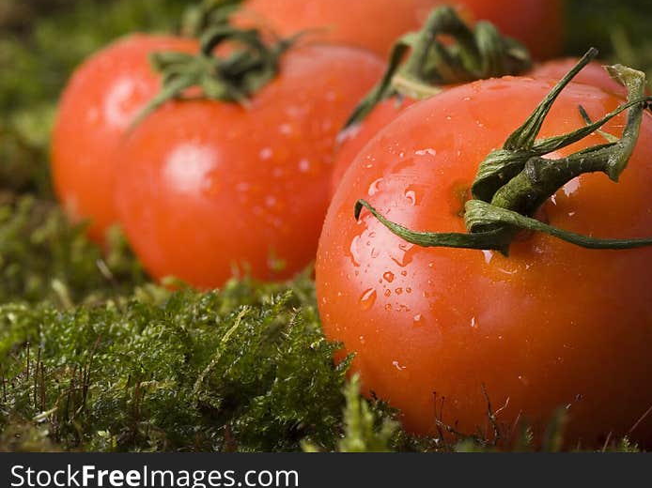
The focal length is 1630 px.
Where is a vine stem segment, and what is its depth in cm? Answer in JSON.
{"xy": [444, 60], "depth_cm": 33.1}
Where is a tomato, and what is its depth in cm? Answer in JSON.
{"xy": [533, 291], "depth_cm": 26.6}
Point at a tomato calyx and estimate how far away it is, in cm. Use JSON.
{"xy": [541, 175], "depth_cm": 26.0}
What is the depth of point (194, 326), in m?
0.307
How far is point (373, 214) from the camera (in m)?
0.271
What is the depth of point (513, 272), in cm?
26.7
